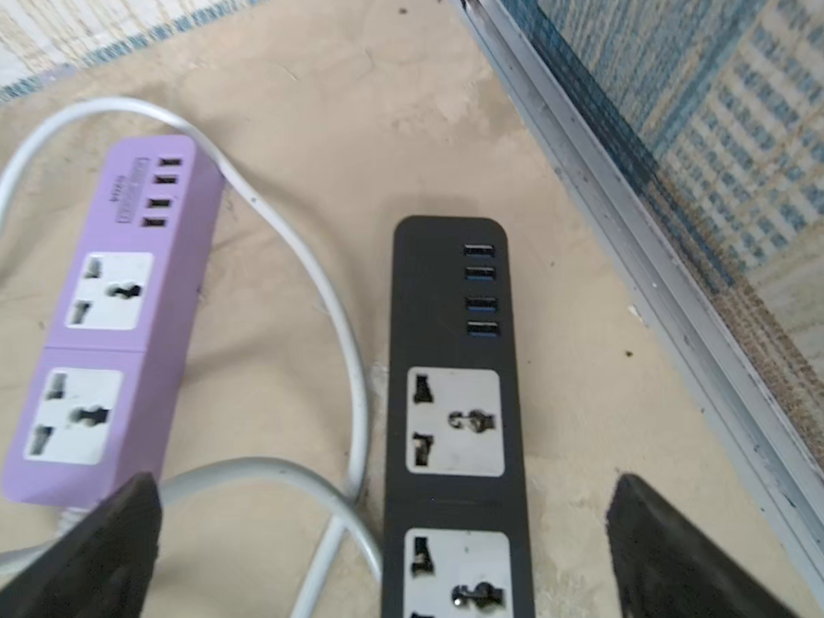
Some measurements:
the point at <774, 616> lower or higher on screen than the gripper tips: lower
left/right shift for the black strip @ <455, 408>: right by 2.4 centimeters
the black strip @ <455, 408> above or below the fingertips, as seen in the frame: above
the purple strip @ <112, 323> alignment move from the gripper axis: left by 12.1 centimeters / down by 3.0 centimeters
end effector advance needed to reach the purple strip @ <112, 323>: 10.2 centimeters
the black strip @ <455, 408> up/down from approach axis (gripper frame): down by 3.8 centimeters
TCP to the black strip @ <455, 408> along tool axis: 6.5 centimeters
